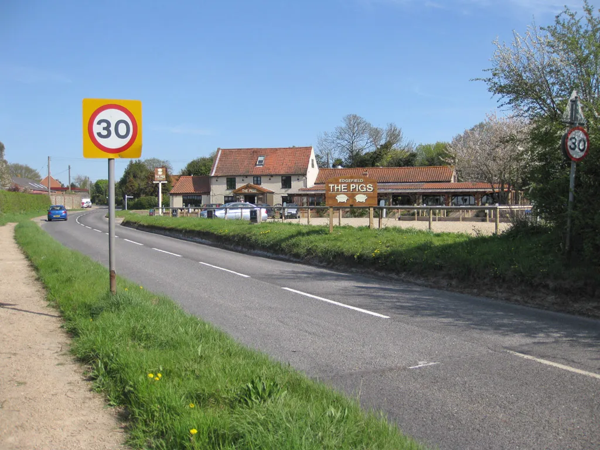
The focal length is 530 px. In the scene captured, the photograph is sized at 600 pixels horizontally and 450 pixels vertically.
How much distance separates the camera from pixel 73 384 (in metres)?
4.88

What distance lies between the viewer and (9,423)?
3.99 meters

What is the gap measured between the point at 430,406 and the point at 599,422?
1276 millimetres

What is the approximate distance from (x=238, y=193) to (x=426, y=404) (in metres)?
63.2

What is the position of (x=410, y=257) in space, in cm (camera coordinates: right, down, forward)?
(265, 78, 1268)

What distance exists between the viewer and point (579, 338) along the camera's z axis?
6.69m

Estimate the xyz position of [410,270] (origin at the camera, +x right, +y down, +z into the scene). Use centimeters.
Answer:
(263, 109, 1256)

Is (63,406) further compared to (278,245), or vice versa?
(278,245)

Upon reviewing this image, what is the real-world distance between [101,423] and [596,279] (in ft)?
25.8

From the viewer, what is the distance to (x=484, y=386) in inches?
195

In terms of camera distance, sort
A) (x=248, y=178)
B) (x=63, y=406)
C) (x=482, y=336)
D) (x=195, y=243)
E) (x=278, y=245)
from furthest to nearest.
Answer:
1. (x=248, y=178)
2. (x=195, y=243)
3. (x=278, y=245)
4. (x=482, y=336)
5. (x=63, y=406)

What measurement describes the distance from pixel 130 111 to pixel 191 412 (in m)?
5.07

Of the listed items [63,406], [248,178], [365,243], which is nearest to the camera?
[63,406]

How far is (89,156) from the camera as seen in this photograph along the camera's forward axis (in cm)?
732

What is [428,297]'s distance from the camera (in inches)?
389

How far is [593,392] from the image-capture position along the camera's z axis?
4.76 meters

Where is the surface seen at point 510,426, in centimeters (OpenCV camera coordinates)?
(163, 156, 409)

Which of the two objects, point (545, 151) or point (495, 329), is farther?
point (545, 151)

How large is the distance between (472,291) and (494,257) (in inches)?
34.5

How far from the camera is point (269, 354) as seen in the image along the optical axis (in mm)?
6031

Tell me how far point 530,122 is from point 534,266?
5554 millimetres

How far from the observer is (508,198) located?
40812mm

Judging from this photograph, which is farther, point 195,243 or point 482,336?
point 195,243
